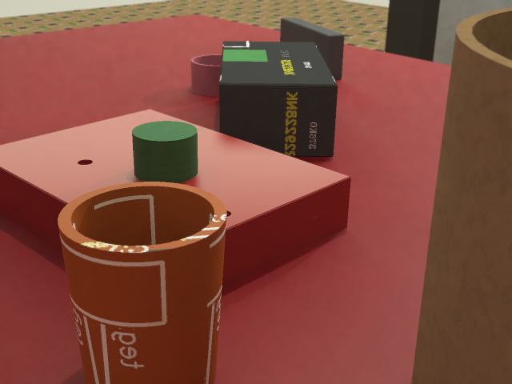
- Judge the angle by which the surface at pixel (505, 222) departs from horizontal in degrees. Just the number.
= 90
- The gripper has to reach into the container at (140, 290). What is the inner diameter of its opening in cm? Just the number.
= 3.6
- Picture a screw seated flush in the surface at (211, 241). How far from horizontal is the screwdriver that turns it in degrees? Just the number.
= 3
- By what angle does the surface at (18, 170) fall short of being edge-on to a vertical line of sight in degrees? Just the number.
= 90
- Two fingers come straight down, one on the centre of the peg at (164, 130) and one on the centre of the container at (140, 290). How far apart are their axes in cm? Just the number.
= 9.6
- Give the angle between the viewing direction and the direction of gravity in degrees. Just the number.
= 67
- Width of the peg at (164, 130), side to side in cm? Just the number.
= 2.5
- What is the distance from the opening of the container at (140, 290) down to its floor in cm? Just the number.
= 4.6
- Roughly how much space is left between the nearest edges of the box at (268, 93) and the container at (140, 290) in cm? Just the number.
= 15.4
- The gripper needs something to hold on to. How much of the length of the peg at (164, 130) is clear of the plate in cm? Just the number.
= 1.7
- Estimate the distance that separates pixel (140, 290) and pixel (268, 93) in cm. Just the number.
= 19.8
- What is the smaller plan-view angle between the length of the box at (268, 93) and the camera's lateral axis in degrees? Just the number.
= 88
